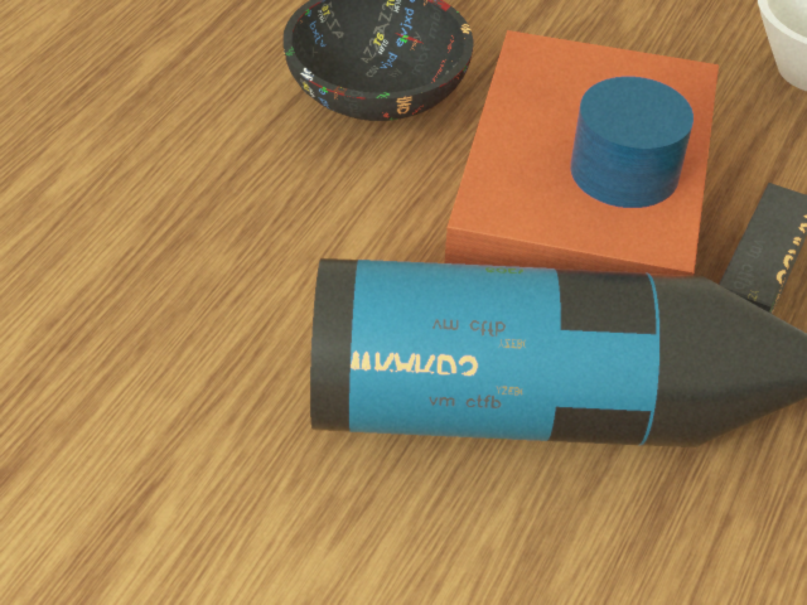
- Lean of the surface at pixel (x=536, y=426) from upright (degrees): 6
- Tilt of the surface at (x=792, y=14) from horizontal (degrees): 63
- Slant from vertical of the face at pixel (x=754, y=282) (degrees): 90
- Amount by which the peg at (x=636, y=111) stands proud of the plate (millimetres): 34
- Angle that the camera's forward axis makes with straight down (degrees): 43
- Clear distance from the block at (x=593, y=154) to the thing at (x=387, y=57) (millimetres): 15
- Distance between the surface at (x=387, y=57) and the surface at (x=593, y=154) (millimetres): 182
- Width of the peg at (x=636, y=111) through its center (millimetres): 49
